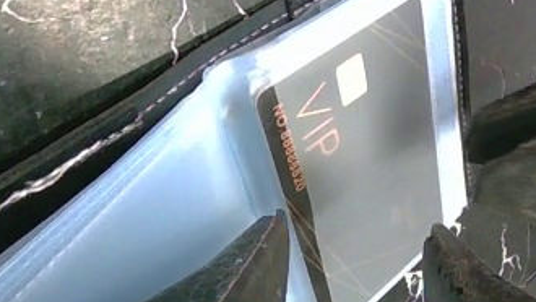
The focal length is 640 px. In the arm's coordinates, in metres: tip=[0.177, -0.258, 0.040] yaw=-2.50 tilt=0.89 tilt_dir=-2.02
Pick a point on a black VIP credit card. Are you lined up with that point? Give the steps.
Black VIP credit card: pixel (364, 159)
Spot straight below the gripper: (308, 212)
Gap right in the image ≈ 0.020 m
Gap up in the image ≈ 0.006 m
Image right, in the arm's axes = (cos(yaw), sin(yaw)) = (cos(-2.50), sin(-2.50)) = (-0.801, -0.598)
Image up, in the arm's axes = (-sin(yaw), cos(yaw)) = (0.598, -0.801)
Move = gap right · image right + gap up · image up = 0.020 · (-0.801, -0.598) + 0.006 · (0.598, -0.801) = (-0.012, -0.017) m
New position = tip + move = (0.177, -0.258) + (-0.012, -0.017) = (0.165, -0.275) m
Length of the move = √((-0.012)² + (-0.017)²) = 0.021 m
Lined up (within 0.02 m)? 0.021 ≥ 0.02, so no
